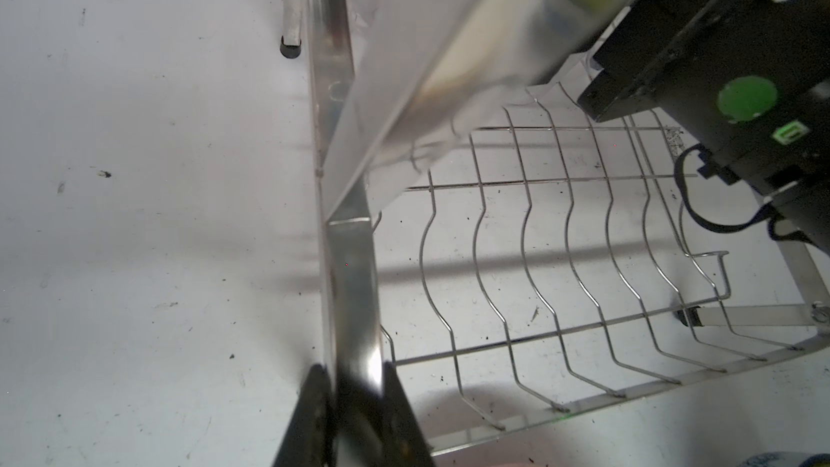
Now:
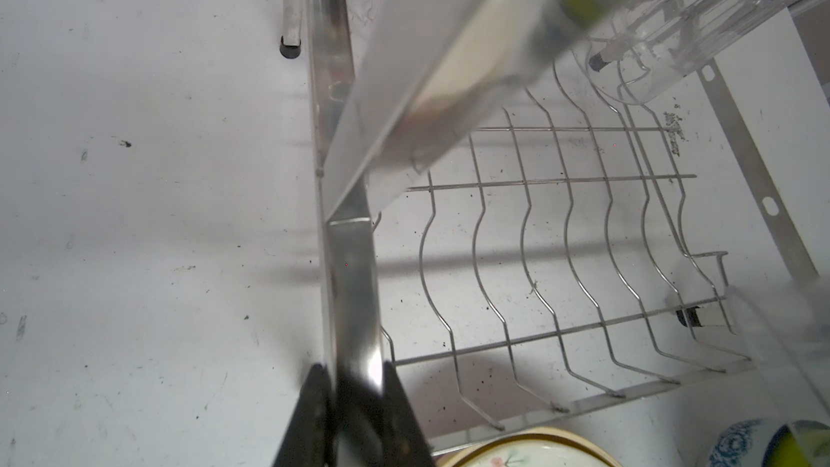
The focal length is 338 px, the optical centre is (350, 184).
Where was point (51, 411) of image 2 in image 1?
[20, 466]
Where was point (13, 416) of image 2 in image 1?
out of view
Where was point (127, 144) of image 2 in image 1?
[107, 174]
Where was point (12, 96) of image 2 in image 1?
out of view
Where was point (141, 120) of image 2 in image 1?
[122, 148]
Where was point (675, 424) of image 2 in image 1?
[687, 456]
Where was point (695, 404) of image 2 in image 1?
[707, 434]
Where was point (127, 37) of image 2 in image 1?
[109, 61]
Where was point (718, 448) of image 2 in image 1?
out of view
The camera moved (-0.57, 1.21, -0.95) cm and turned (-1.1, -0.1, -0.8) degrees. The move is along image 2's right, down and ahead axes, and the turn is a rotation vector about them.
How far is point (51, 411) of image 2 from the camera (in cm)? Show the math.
In image 1: (20, 466)
Lens distortion: small, but non-square pixels can throw off triangulation
Depth ~ 17.9 cm
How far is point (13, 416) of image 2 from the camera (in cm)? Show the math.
In image 1: out of view, so can't triangulate
Depth ~ 17.5 cm
